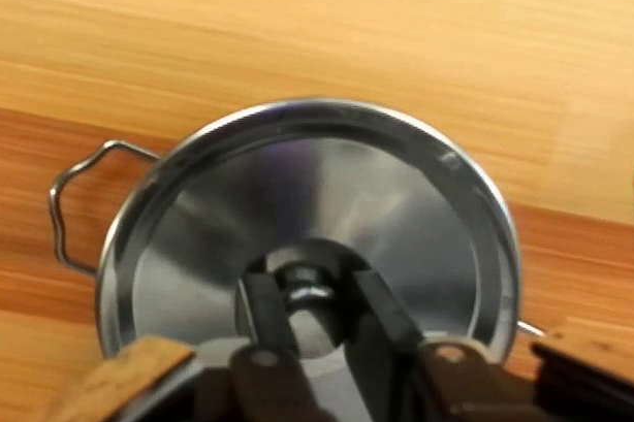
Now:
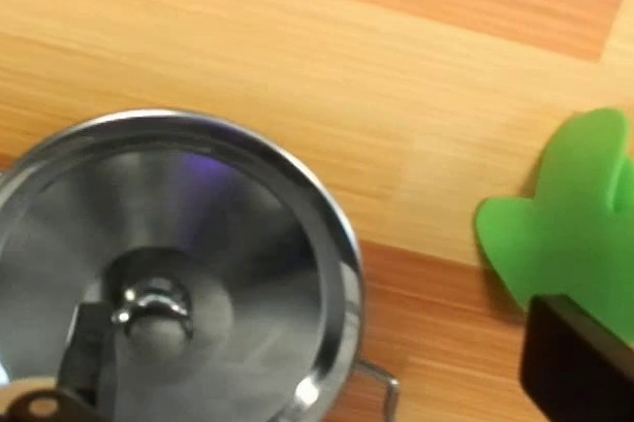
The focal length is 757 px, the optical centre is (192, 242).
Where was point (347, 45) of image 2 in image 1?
[506, 10]
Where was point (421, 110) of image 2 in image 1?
[581, 72]
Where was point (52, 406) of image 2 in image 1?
on the gripper
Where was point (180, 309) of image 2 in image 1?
moved
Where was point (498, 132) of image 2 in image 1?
out of view
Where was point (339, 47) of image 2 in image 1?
[498, 13]
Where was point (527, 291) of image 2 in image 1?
out of view
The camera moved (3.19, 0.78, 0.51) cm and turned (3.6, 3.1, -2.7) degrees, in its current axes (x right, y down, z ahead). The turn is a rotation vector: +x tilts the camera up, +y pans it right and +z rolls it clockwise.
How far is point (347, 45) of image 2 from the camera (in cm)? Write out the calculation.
Same point in image 1: (506, 10)
Lens distortion: small
With the camera's turn undone = (506, 10) rotated by (-3.6, -3.1, 2.7) degrees = (463, 79)
Disparity in x = 463 − 347 = 116 px
Pixels from centre = 463 − 192 = 271 px
Depth = (focal length × move right − pixels from centre × move ahead) ÷ disparity = (757 × 3.19 − 271 × 0.51) ÷ 116 = (2414.83 − 138.21) ÷ 116 = 2276.62 ÷ 116 = 19.6 cm
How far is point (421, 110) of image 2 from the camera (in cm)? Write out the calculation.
Same point in image 1: (581, 72)
Lens distortion: small
With the camera's turn undone = (581, 72) rotated by (-3.6, -3.1, 2.7) degrees = (533, 142)
Disparity in x = 533 − 421 = 112 px
Pixels from centre = 533 − 192 = 341 px
Depth = (focal length × move right − pixels from centre × move ahead) ÷ disparity = (757 × 3.19 − 341 × 0.51) ÷ 112 = (2414.83 − 173.91) ÷ 112 = 2240.92 ÷ 112 = 20.0 cm
